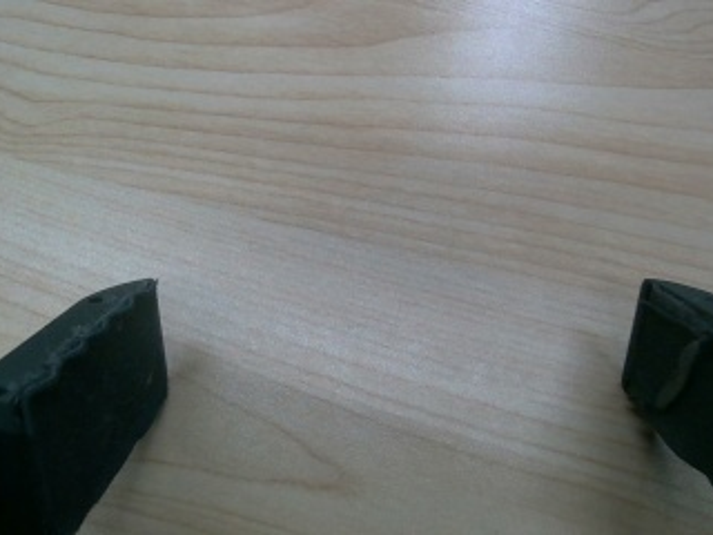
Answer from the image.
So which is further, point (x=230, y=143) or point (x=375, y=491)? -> point (x=230, y=143)
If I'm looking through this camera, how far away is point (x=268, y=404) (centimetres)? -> 9.2
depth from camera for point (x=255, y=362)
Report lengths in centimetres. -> 9.6
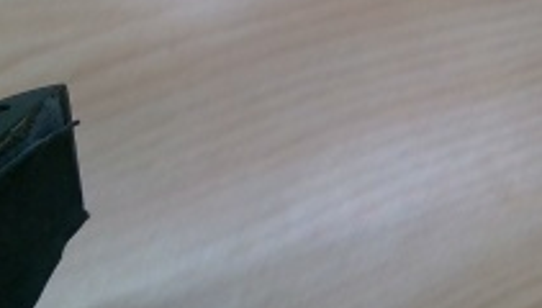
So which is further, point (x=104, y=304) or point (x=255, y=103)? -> point (x=255, y=103)
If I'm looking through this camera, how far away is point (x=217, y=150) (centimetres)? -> 15.4
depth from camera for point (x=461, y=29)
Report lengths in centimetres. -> 18.9
